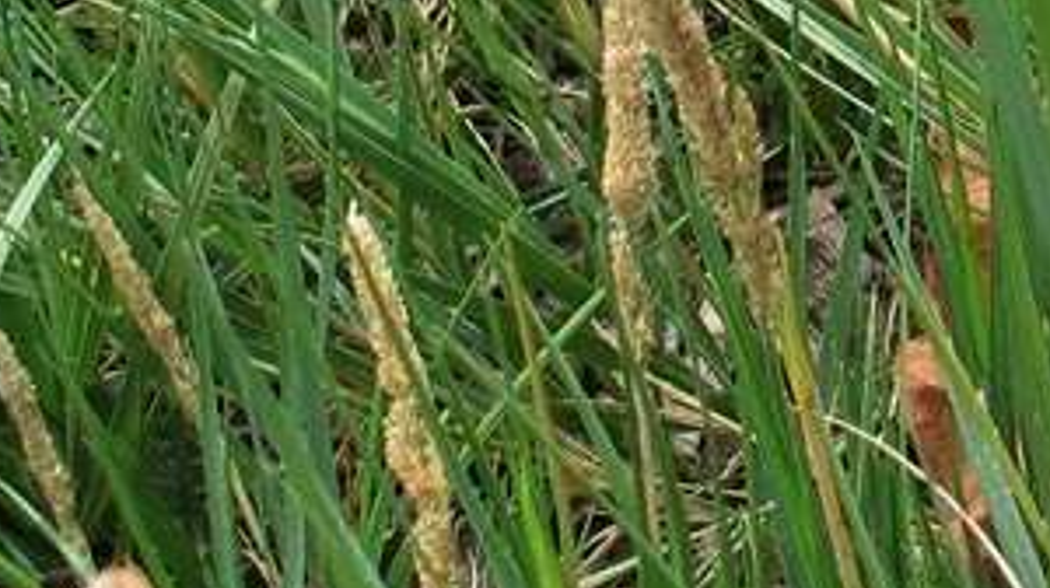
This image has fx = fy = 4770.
[request] please estimate depth for the dried leaf at (939, 439)
I need it in mm.
[reply] 1095
